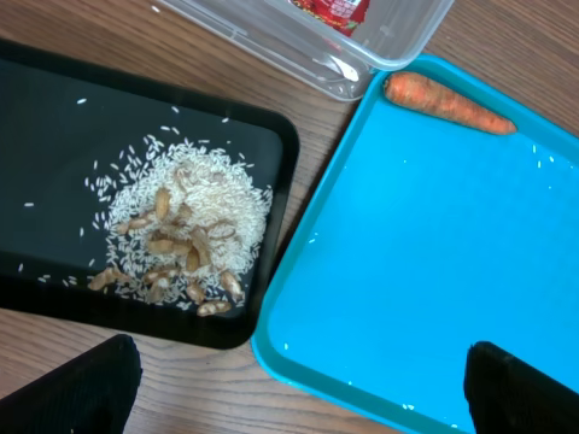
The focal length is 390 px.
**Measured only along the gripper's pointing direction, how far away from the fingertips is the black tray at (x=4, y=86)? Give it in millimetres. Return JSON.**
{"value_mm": 239}

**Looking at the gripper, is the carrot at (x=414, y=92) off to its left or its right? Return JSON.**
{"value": "right"}

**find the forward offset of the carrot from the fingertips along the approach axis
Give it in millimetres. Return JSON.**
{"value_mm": 245}

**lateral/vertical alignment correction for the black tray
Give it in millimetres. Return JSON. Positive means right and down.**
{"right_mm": -229, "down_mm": -33}

